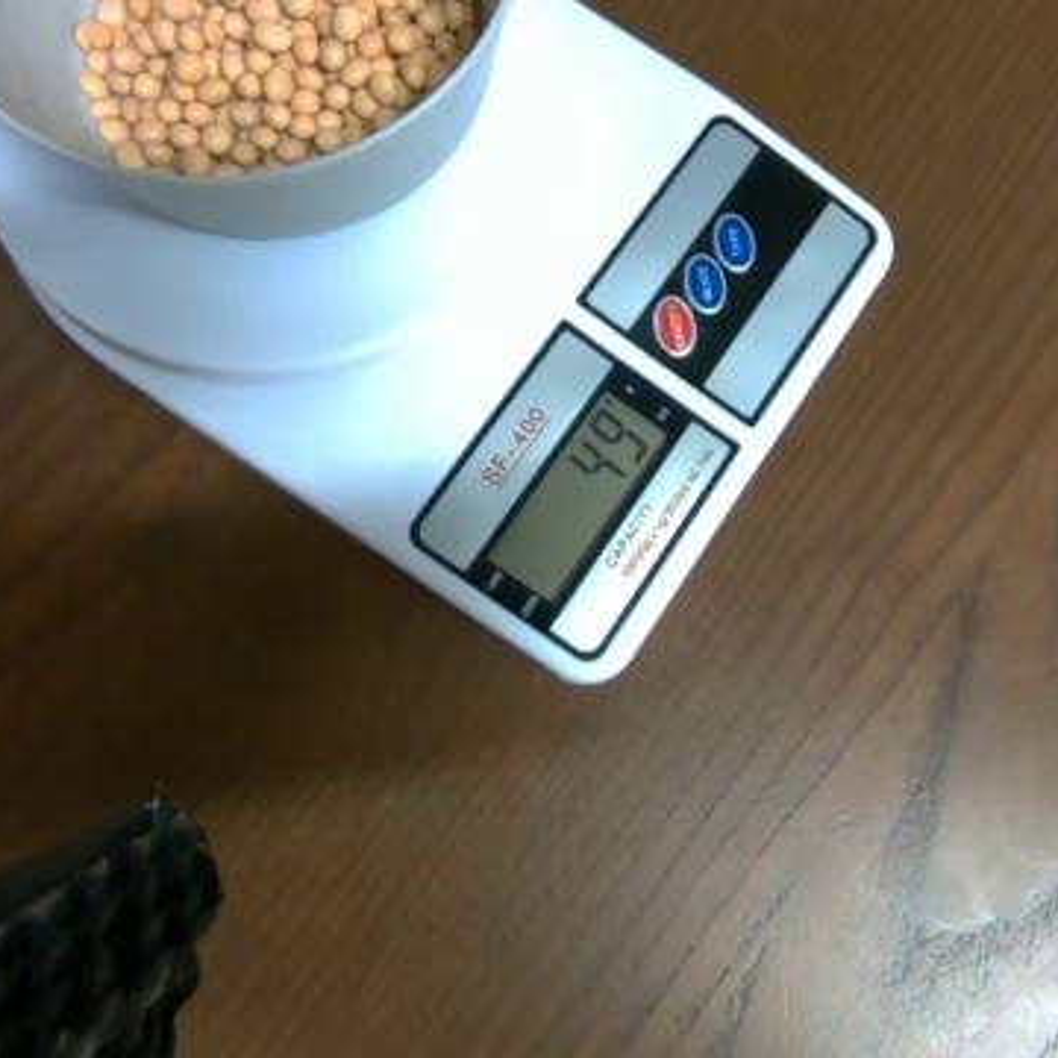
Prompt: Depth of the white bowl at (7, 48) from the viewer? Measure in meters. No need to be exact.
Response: 0.19

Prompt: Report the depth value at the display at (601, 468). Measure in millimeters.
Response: 237

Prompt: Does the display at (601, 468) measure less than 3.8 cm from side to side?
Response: Yes.

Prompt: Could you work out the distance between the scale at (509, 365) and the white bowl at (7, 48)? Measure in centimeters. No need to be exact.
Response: 12

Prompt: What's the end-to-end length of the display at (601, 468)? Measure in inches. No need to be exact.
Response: 2

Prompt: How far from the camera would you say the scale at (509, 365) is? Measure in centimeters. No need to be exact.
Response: 24

